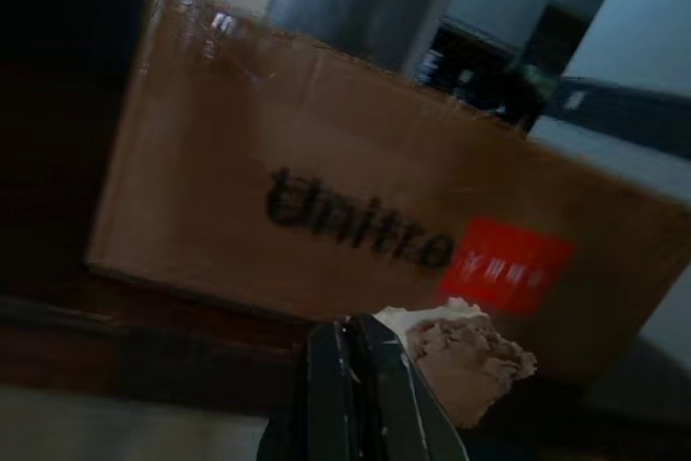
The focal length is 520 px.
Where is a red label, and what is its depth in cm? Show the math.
Pixel: (505, 265)
Edge pixels: (495, 307), (517, 228)
Span in pixels = √((517 - 495)² + (307 - 228)²) = 82 px
Physical span ≈ 6.4 cm
Depth = focal length · physical span / span in pixels = 520 · 6.4 / 82 = 40.6 cm
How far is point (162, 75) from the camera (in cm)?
27.6
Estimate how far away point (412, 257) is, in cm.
35.5
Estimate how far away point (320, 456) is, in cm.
6.8
